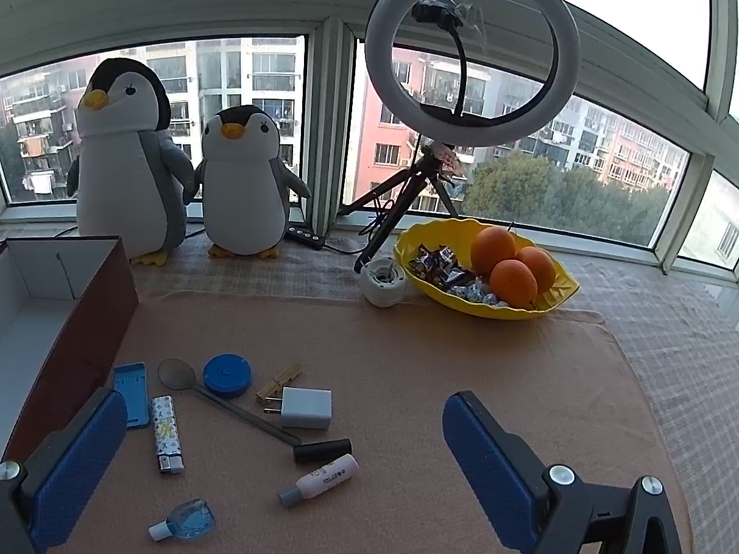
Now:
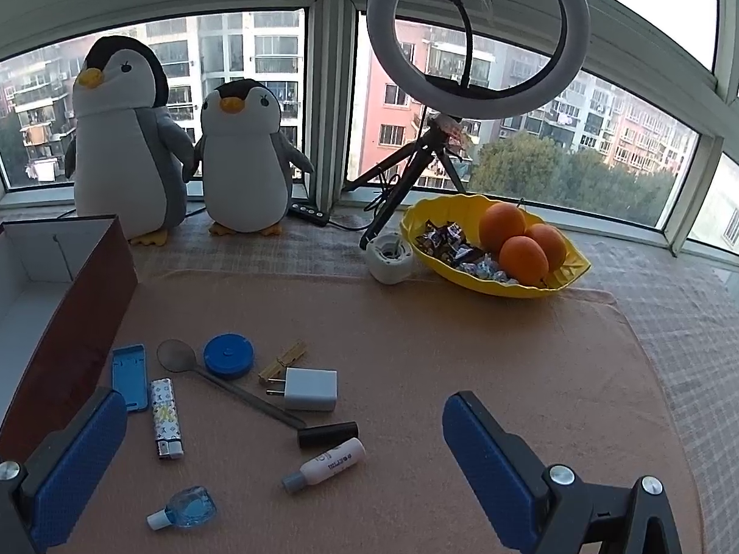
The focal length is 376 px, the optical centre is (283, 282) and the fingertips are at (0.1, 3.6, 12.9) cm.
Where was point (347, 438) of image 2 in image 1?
[341, 454]
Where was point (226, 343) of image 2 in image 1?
[225, 362]
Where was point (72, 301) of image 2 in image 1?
[77, 320]
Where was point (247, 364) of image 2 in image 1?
[245, 383]
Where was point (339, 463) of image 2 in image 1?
[333, 478]
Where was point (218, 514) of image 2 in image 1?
[216, 526]
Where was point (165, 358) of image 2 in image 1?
[165, 377]
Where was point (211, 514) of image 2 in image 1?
[210, 525]
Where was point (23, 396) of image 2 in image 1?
[29, 411]
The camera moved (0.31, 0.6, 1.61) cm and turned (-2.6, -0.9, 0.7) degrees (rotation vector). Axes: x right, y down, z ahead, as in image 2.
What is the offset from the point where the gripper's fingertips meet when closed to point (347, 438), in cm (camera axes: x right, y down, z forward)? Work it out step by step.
In image 1: (341, 454)
Lens distortion: too large to triangulate
Depth ≈ 30.3 cm
Right of the camera ≈ 5.5 cm
Down from the camera ≈ 13.5 cm
From the fingertips = (right, down, depth) − fingertips = (5.5, 13.5, 30.3) − (0.1, 3.6, 12.9) = (5.4, 9.9, 17.4) cm
If I closed now, would that point be between the fingertips? no
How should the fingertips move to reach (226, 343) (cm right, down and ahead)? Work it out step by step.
In image 1: (225, 362)
Lens distortion: small
Corrected for the turn = (225, 362) rotated by (2.6, 0.9, -0.7) degrees = (232, 345)
Shift in x = 232 − 226 = 6 px, too small to triangulate
Depth ≈ 37.5 cm
Right of the camera = (x − centre x) × depth ÷ focal length = (226 − 283) × 37.5 ÷ 376 = -5.7 cm
Down from the camera = (y − centre y) × depth ÷ focal length = (343 − 282) × 37.5 ÷ 376 = 6.1 cm
From the fingertips = (right, down, depth) − fingertips = (-5.7, 6.1, 37.5) − (0.1, 3.6, 12.9) = (-5.8, 2.5, 24.6) cm
If I closed now, would that point be between the fingertips? no
